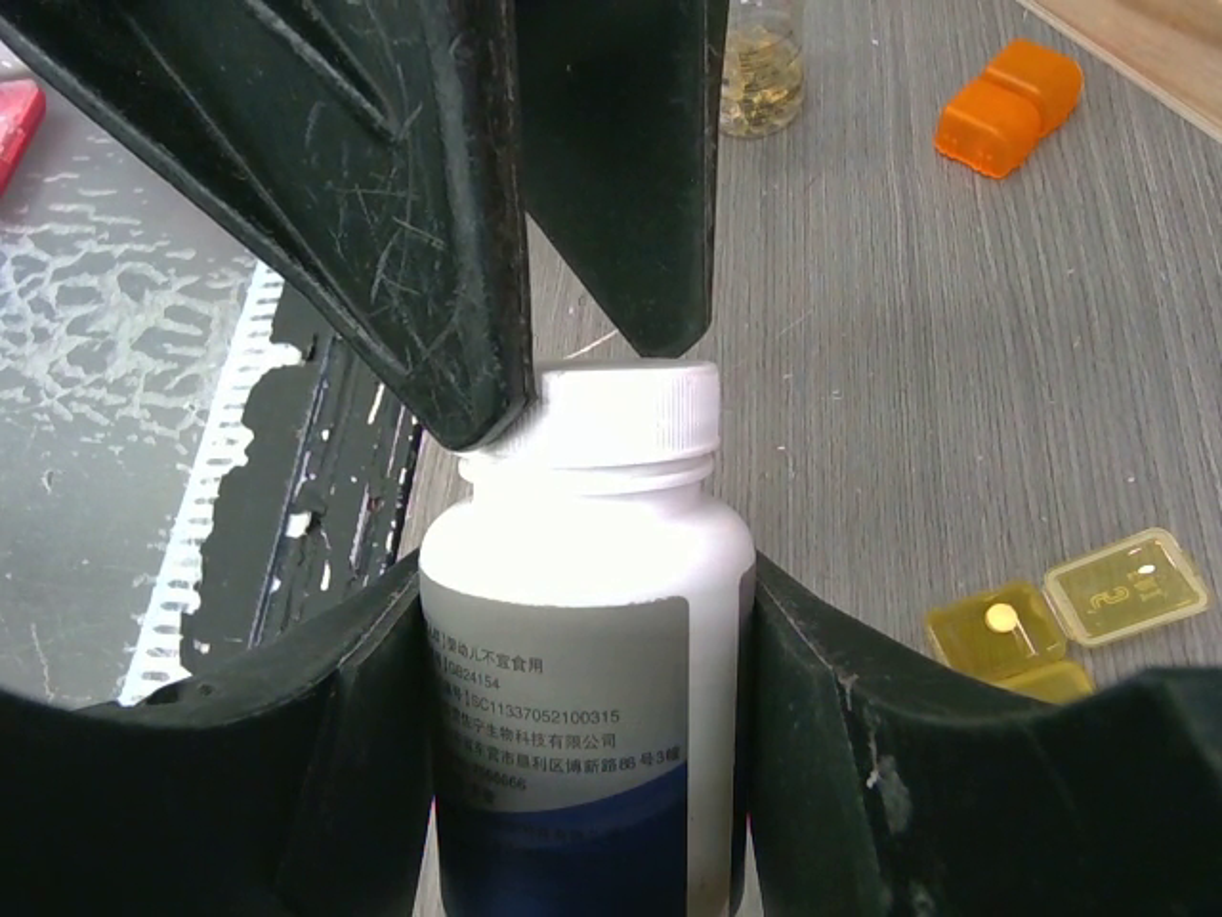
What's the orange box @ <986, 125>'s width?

0.043 m

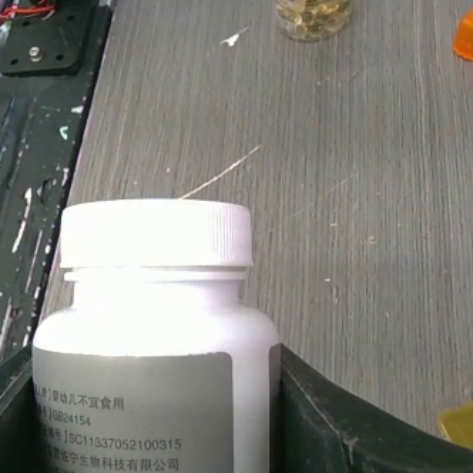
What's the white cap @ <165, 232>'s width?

0.012 m

